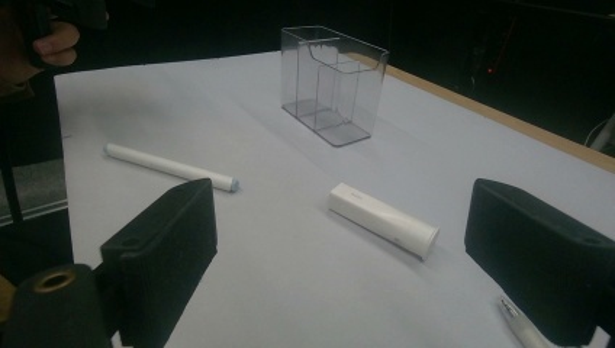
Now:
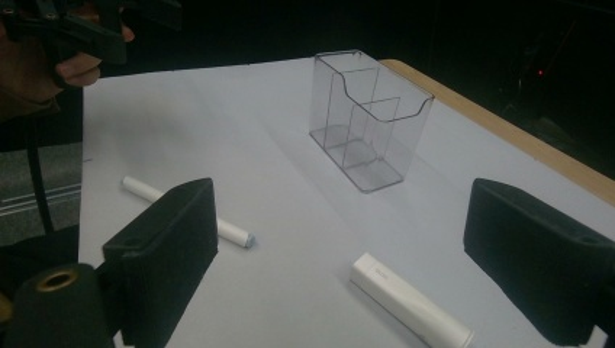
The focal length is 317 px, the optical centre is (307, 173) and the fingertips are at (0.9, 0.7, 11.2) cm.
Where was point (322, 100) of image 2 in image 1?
[291, 70]
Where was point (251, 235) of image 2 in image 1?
[235, 180]
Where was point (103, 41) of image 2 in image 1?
[84, 5]
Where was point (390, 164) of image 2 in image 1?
[357, 125]
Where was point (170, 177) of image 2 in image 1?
[153, 144]
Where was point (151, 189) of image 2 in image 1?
[135, 151]
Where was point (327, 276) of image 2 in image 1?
[307, 209]
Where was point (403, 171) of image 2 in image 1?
[370, 129]
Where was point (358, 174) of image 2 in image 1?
[330, 134]
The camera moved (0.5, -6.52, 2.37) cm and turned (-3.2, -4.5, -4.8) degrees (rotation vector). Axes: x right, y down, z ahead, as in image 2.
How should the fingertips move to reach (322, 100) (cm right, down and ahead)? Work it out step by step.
Match in image 1: (291, 70)
Lens distortion: small
With the camera's turn undone = (291, 70) rotated by (3.2, 4.5, 4.8) degrees = (325, 50)
Disparity in y = 50 - 100 = -50 px
Pixels from centre = 50 - 173 = -123 px
Depth = (focal length · move down - pixels from centre · move ahead) / disparity = (317 · (-6.52) - (-123) · 2.37) / (-50) = (-2066.84 - (-291.51)) / (-50) = -1775.33 / (-50) = 35.5 cm
Right of the camera = (x - centre x) · depth / focal length = (322 - 307) · 35.5 / 317 = 1.7 cm
Down from the camera = (y - centre y) · depth / focal length = (100 - 173) · 35.5 / 317 = -8.2 cm
Offset = (right, down, depth) - fingertips = (1.7, -8.2, 35.5) - (0.9, 0.7, 11.2) = (0.8, -8.9, 24.3) cm
Between the fingers? no
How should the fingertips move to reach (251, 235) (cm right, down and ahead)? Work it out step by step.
Match in image 1: (235, 180)
Lens distortion: small
With the camera's turn undone = (235, 180) rotated by (3.2, 4.5, 4.8) degrees = (261, 157)
Disparity in y = 157 - 235 = -78 px
Pixels from centre = 157 - 173 = -16 px
Depth = (focal length · move down - pixels from centre · move ahead) / disparity = (317 · (-6.52) - (-16) · 2.37) / (-78) = (-2066.84 - (-37.92)) / (-78) = -2028.92 / (-78) = 26.0 cm
Right of the camera = (x - centre x) · depth / focal length = (251 - 307) · 26.0 / 317 = -4.6 cm
Down from the camera = (y - centre y) · depth / focal length = (235 - 173) · 26.0 / 317 = 5.1 cm
Offset = (right, down, depth) - fingertips = (-4.6, 5.1, 26.0) - (0.9, 0.7, 11.2) = (-5.5, 4.4, 14.8) cm
Between the fingers? no
